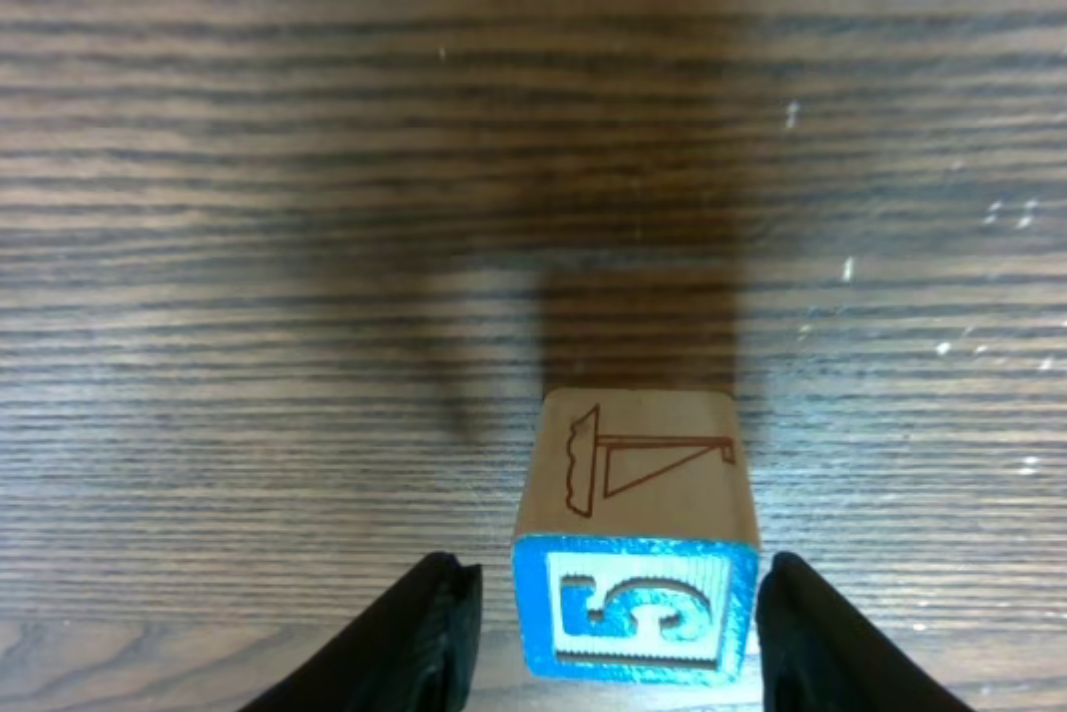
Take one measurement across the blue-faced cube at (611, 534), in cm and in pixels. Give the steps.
Physical size ≈ 2.9 cm
Endpoints: (515, 532), (757, 539)
Size in pixels = √((757 - 515)² + (539 - 532)²) = 242 px
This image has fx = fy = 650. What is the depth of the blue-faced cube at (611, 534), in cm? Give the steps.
Distance from the camera = focal length × physical size / size in pixels = 650 × 2.9 / 242 = 7.8 cm
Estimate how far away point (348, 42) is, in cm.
7.7
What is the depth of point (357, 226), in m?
0.090
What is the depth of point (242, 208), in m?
0.089
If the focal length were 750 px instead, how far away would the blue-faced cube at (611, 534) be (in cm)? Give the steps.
Distance from the camera = focal length × physical size / size in pixels = 750 × 2.9 / 242 = 9.0 cm
